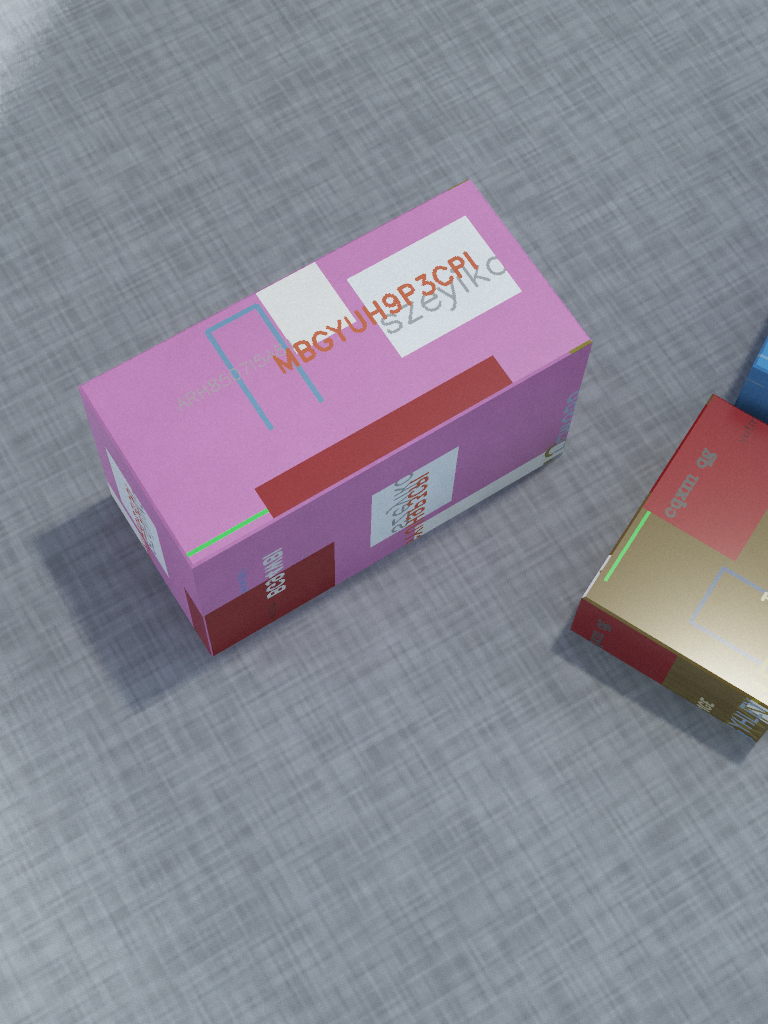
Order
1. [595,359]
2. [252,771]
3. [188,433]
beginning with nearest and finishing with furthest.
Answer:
[188,433] < [252,771] < [595,359]

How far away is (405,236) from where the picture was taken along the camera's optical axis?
52.9cm

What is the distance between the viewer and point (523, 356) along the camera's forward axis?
0.514m

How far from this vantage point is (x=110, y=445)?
1.675 ft

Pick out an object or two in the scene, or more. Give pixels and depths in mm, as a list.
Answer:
- box (338,413): 506 mm

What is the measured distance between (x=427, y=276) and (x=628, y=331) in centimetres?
11.1

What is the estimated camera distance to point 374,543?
55.8 centimetres

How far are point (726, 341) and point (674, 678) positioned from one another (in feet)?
0.419

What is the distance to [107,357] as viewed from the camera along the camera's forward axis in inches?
23.67

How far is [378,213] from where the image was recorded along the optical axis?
625 millimetres

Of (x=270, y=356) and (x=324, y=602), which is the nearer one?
(x=270, y=356)

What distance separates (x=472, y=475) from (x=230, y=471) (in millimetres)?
92

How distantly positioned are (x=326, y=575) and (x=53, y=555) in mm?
90

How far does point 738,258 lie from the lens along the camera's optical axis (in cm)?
62.1

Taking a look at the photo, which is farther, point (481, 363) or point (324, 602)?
point (324, 602)

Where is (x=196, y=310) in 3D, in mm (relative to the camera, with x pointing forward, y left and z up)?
(609, 64, 69)

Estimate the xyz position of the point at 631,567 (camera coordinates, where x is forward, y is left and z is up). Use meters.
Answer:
(0.542, -0.076, -0.017)

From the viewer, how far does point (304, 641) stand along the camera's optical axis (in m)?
0.564
